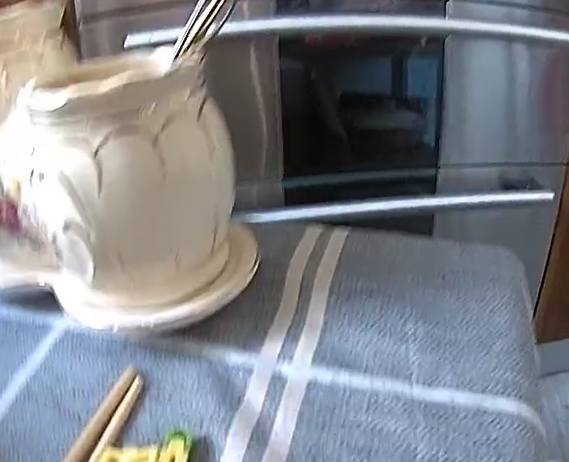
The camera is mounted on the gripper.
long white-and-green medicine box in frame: no
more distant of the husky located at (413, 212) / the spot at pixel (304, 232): no husky in view
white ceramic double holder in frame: yes
